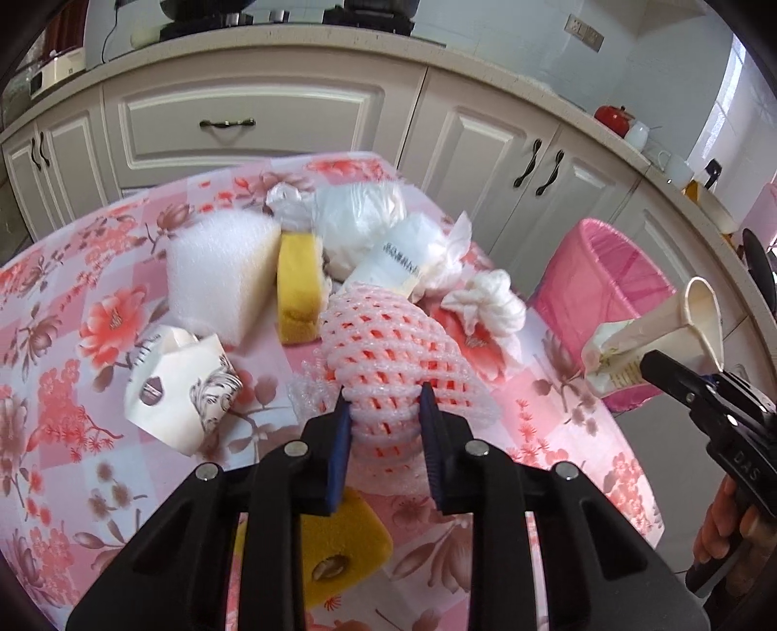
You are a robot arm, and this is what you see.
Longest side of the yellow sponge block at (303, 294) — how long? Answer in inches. 2.8 inches
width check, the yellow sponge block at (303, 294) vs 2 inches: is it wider No
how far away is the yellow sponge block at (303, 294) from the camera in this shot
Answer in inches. 6.4 inches
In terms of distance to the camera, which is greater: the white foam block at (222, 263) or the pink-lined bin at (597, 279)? The pink-lined bin
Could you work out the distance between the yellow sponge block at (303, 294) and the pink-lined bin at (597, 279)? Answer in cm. 25.7 centimeters
